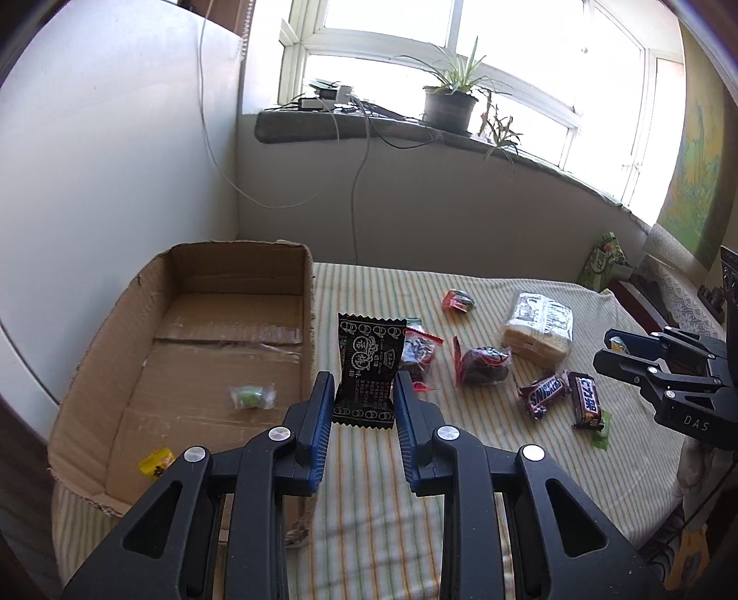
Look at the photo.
Prompt: How much more distant from the viewpoint is the green candy @ (251, 396) than the black snack packet @ (367, 371)?
Response: The gap is 3.1 inches.

Prompt: Which is the more faraway one, the open cardboard box @ (221, 364) or the potted plant @ (449, 104)?
Response: Farther: the potted plant

Prompt: Where along the depth axis is point (548, 490), counting from the camera?
Response: Its depth is about 2.0 inches.

Prompt: Can you tell how far the small red candy @ (457, 300) is from the camera?
Response: Its depth is about 12.8 inches.

